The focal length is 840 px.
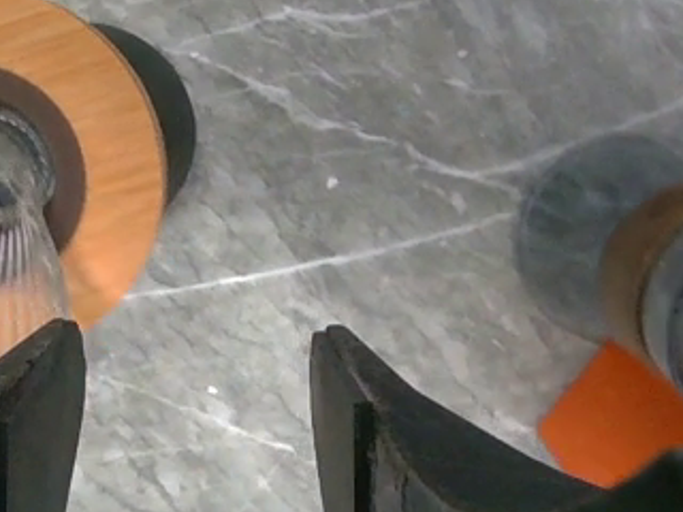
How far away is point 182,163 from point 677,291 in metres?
0.197

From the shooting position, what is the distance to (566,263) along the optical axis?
0.372 meters

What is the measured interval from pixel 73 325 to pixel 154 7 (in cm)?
23.5

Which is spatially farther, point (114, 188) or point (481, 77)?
point (481, 77)

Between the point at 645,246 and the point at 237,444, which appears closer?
the point at 645,246

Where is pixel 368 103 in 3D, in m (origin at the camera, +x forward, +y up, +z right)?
(0.356, 0.064, 0.010)

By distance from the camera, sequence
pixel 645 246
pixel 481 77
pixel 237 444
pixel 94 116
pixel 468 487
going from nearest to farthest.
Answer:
pixel 468 487
pixel 94 116
pixel 645 246
pixel 481 77
pixel 237 444

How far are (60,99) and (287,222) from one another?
167mm

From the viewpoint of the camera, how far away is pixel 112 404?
1.237 feet

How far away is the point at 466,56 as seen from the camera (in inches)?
13.97

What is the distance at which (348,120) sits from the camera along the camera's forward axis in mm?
357

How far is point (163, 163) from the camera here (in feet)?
0.704

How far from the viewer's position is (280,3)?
0.344 metres

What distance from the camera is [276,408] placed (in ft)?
1.259

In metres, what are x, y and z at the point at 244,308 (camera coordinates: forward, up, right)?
(0.372, -0.023, -0.044)

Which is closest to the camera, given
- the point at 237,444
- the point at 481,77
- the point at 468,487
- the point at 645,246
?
the point at 468,487

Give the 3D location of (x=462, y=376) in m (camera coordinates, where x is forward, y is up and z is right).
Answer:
(0.387, -0.054, 0.052)

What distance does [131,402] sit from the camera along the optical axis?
1.239 feet

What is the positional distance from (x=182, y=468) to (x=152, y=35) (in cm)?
19.7

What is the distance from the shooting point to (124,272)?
218 mm

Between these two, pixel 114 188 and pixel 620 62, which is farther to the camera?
pixel 620 62

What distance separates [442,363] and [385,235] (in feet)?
0.211

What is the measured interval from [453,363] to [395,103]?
11.8cm
